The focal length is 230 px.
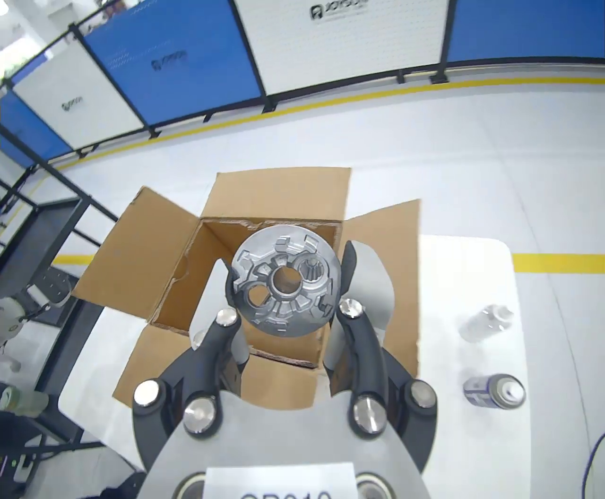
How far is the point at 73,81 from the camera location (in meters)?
2.055

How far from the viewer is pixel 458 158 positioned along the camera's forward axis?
1304 millimetres

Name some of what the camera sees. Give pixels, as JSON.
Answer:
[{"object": "metal disc", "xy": [286, 288]}]

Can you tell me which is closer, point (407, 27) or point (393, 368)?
point (393, 368)

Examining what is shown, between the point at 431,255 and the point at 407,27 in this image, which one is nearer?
the point at 431,255

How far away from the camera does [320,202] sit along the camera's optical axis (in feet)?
1.307

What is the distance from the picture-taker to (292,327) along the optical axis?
0.385 ft

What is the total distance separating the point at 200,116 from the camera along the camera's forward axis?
2.387 meters

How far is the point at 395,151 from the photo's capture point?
4.793ft

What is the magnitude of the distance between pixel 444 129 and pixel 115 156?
10.671 feet

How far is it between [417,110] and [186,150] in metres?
2.038

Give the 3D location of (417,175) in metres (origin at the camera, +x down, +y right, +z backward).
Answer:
(-0.457, 0.728, -1.317)

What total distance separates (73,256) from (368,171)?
231.7 cm

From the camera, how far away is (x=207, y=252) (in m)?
0.504

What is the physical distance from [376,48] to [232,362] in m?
2.371

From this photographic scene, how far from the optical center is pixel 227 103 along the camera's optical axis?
7.220ft

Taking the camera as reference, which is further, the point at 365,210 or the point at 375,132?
the point at 375,132

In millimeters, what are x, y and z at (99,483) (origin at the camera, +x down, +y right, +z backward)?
(1013, -860, -922)
